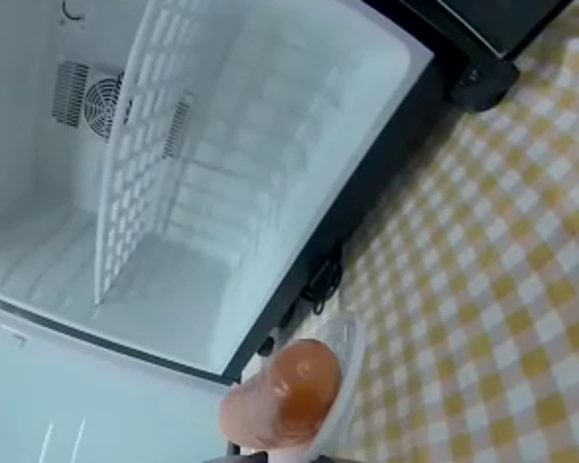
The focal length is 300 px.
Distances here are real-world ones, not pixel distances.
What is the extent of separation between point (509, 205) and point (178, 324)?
35.9 centimetres

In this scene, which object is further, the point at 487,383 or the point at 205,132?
the point at 205,132

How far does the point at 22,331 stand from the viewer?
4.006ft

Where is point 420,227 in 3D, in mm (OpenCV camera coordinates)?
(88, -5, 197)

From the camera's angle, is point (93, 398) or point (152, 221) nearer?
point (152, 221)

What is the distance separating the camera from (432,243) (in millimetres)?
179

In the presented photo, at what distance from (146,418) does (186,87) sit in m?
1.530

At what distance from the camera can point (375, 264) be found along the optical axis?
0.230 metres

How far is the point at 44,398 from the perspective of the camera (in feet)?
3.487

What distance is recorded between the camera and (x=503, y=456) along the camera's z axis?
0.259 feet

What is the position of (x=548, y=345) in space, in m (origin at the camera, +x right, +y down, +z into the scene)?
(0.101, 0.037, 0.087)

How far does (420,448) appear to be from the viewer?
11.4cm

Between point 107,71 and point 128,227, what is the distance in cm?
20.8

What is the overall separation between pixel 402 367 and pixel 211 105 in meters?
0.372

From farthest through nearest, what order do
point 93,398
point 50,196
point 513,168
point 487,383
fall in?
point 93,398
point 50,196
point 513,168
point 487,383

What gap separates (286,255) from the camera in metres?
0.256

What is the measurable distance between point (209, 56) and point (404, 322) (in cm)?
36.8

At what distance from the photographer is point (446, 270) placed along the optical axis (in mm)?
158

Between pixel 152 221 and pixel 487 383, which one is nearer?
pixel 487 383

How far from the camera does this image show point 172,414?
51.45 inches

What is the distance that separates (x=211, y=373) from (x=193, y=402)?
1382mm

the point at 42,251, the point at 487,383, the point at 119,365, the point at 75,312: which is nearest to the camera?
the point at 487,383

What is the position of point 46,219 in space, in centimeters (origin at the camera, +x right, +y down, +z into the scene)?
(-36.3, -3.8, 39.0)
